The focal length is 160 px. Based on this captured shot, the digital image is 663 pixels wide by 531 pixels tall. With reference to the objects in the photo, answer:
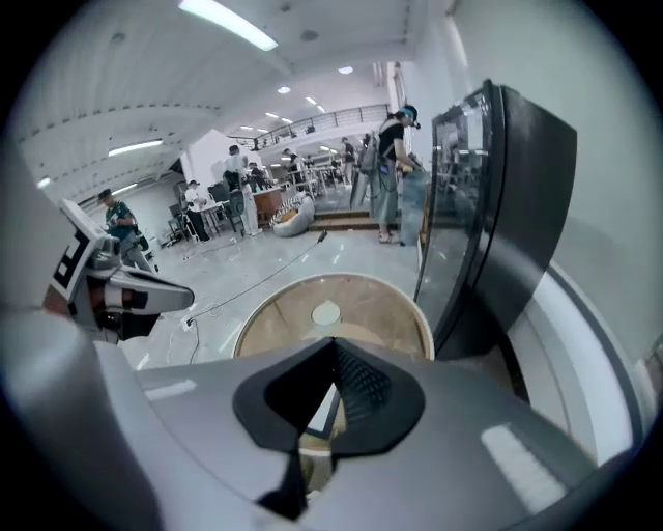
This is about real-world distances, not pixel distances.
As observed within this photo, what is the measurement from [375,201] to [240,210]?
2.35 meters

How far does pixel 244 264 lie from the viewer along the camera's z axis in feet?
6.15

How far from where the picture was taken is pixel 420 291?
811mm

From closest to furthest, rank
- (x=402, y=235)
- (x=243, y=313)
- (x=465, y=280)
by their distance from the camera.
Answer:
(x=465, y=280) → (x=243, y=313) → (x=402, y=235)

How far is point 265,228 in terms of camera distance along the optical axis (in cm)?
306.7

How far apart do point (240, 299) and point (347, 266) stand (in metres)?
1.07

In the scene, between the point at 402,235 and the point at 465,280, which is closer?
the point at 465,280

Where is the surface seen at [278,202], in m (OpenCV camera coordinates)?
(-1.140, -1.170, 2.974)

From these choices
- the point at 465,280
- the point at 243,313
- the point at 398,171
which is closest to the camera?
the point at 465,280

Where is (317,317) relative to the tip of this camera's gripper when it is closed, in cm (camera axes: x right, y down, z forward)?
(-3.4, 8.9, 26.4)

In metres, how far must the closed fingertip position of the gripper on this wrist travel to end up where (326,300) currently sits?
0.59

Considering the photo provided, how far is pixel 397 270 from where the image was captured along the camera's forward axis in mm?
1344

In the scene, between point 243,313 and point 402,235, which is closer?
point 243,313

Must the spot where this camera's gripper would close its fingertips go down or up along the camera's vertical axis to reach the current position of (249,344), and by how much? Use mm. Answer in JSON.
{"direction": "down", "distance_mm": 235}

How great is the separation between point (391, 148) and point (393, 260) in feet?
3.51

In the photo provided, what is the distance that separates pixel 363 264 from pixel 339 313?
3.791ft

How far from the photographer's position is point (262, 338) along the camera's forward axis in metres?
0.51

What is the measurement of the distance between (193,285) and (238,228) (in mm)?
2232

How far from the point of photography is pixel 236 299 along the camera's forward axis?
4.306 ft

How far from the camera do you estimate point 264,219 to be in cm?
311.5

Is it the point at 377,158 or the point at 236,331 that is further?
the point at 377,158

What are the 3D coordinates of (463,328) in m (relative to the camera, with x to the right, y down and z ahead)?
(0.494, 0.260, 0.467)

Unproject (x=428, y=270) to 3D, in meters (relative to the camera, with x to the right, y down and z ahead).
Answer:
(0.463, 0.049, 0.699)

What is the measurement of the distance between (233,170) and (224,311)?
2350 mm

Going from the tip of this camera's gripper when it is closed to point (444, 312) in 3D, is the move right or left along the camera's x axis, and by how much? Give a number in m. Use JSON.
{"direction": "right", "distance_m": 0.427}

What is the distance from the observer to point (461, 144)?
319 mm

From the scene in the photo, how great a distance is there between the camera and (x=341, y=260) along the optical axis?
5.314 ft
